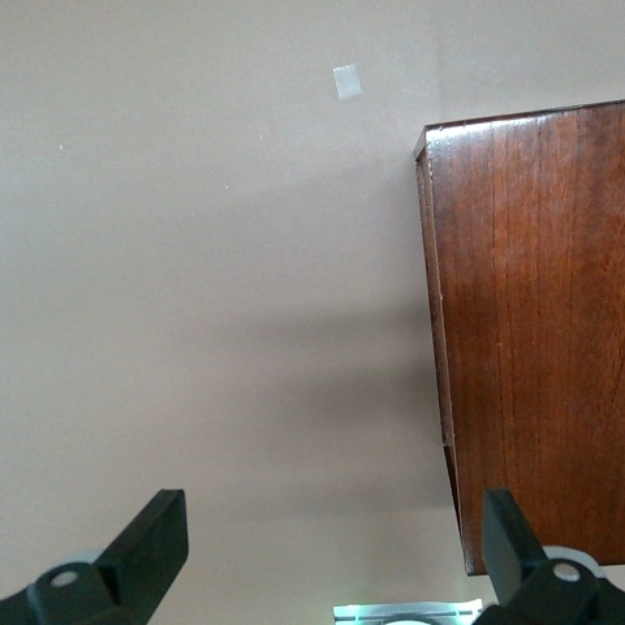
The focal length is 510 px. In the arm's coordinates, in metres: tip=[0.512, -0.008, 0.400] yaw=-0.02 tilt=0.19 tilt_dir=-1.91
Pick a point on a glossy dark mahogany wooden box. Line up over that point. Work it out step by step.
Glossy dark mahogany wooden box: pixel (602, 240)
Going straight down, the gripper lands at: (379, 275)
Gap right in the picture ≈ 0.156 m
Gap up in the picture ≈ 0.061 m
Picture right, in the arm's axes = (cos(yaw), sin(yaw)) = (cos(-0.02), sin(-0.02)) = (1.000, -0.020)
Picture up, in the arm's axes = (-sin(yaw), cos(yaw)) = (0.020, 1.000)
Move = gap right × picture right + gap up × picture up = 0.156 × (1.000, -0.020) + 0.061 × (0.020, 1.000) = (0.157, 0.058) m
New position = tip + move = (0.512, -0.008) + (0.157, 0.058) = (0.669, 0.050) m
Length of the move = √(0.157² + 0.058²) = 0.167 m
Lined up before moving (within 0.02 m)? 0.167 ≥ 0.02, so no
